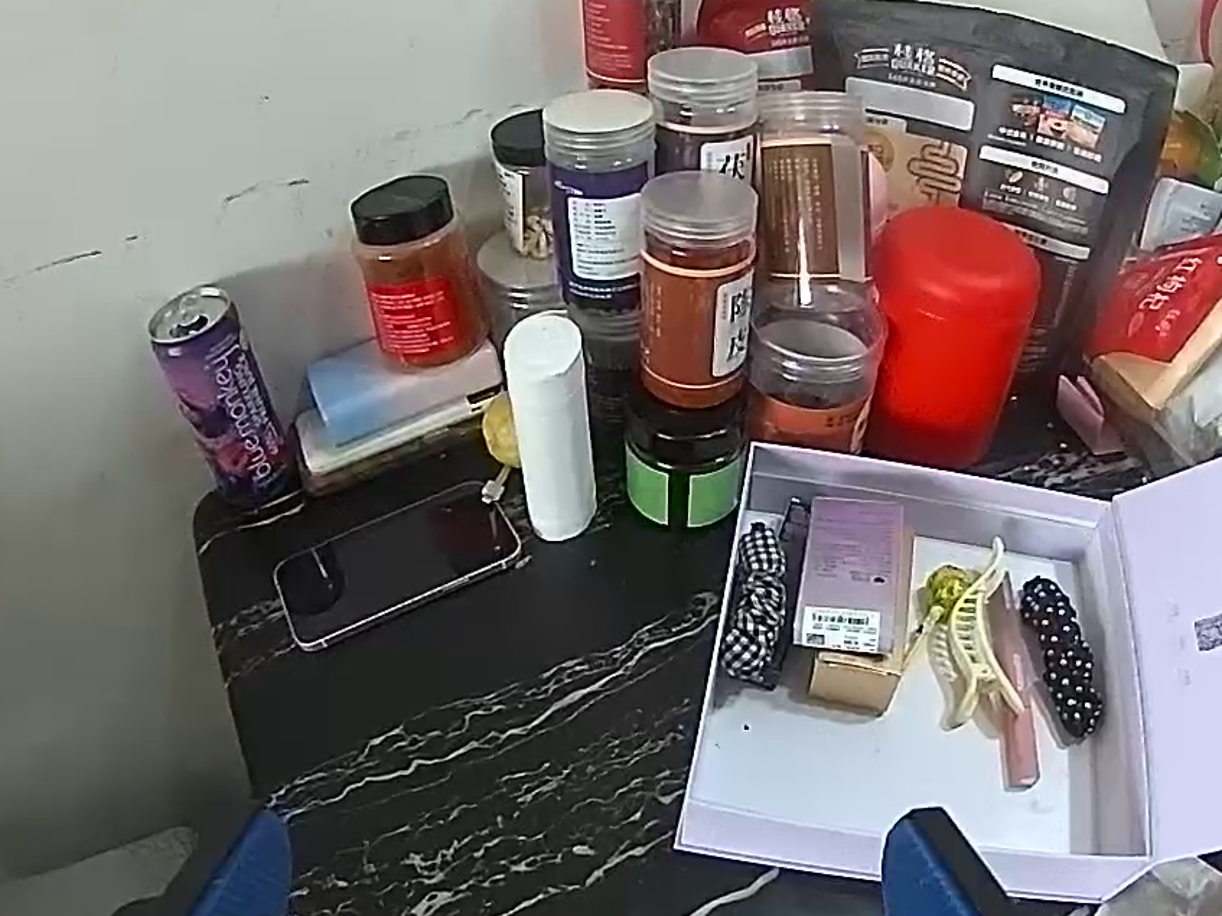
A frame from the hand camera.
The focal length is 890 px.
(1) If this image were shown on a transparent display and viewed from its front, is the red canister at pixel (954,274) to the left or right of the phone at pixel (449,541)?
Solution: Right.
(2) If you reflected this image in a mirror held along its side edge, would the reflection show the red canister to the right or left of the phone?
Solution: Left.
